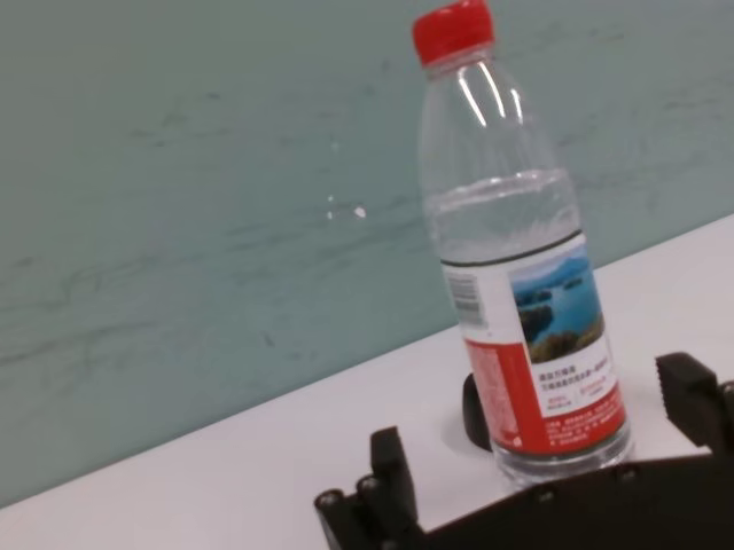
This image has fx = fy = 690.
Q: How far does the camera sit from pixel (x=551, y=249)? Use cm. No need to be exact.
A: 28 centimetres
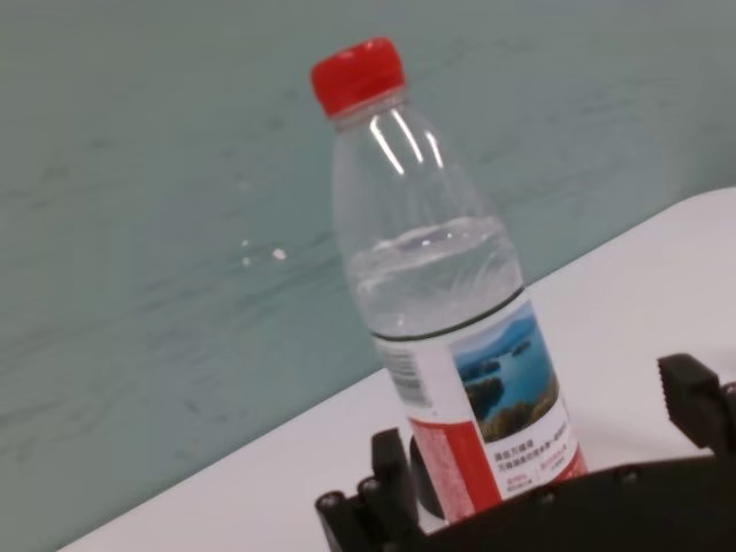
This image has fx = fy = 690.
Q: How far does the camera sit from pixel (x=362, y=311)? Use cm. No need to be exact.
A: 27 centimetres
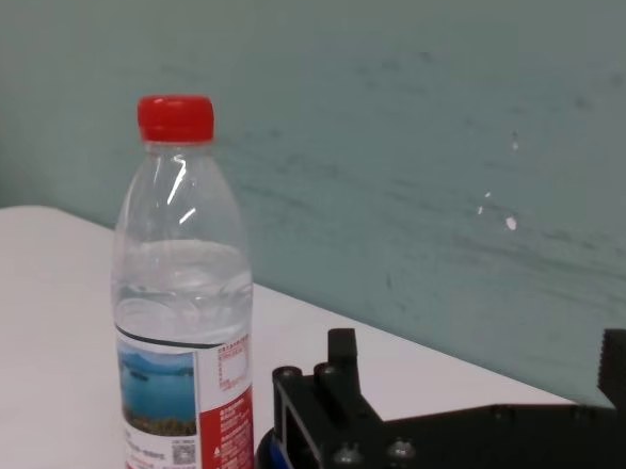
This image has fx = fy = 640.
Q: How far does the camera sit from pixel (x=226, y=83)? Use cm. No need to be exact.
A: 66 centimetres
